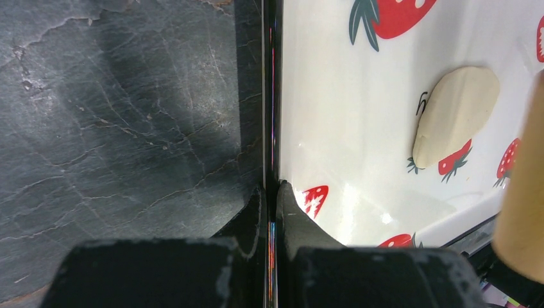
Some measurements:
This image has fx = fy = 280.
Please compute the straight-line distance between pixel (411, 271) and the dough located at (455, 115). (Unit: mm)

approx 227 mm

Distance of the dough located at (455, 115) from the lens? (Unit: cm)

It's 21.7 cm away.

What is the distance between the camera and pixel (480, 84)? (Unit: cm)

Approximately 21.6 cm.

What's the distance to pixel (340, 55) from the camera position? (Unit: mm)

I'd say 140 mm.

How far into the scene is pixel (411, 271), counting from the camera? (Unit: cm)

About 3.3 cm.

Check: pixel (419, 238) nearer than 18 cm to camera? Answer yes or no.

no

